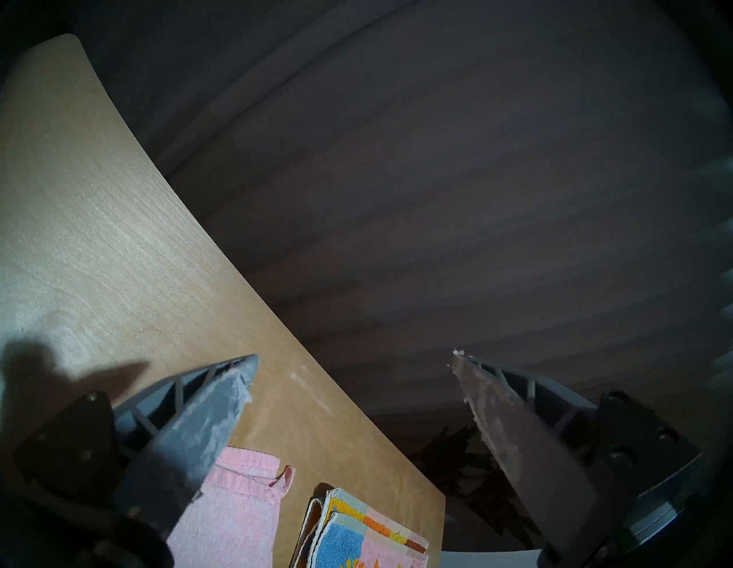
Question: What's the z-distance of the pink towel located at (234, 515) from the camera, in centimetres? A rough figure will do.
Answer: Approximately 21 cm.

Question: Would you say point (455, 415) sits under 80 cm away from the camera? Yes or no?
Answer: No.

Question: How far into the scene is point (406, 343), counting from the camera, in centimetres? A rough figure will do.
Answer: Approximately 112 cm.

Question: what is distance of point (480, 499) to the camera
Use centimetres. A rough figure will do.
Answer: Approximately 109 cm.

